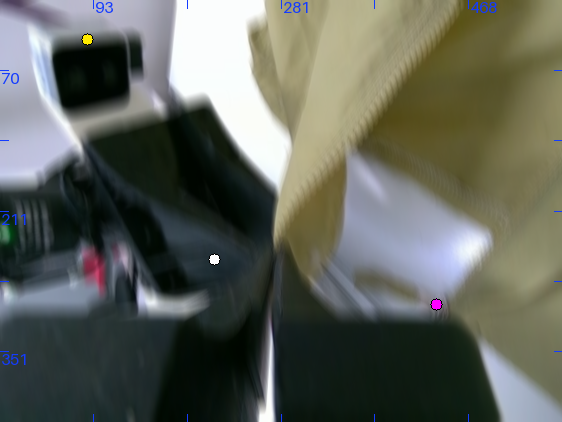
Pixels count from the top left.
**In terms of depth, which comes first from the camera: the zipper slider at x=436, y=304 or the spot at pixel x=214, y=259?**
The spot at pixel x=214, y=259.

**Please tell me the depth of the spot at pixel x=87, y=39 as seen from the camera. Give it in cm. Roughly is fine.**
Roughly 18 cm.

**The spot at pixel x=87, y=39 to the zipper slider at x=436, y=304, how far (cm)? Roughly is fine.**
Roughly 25 cm.

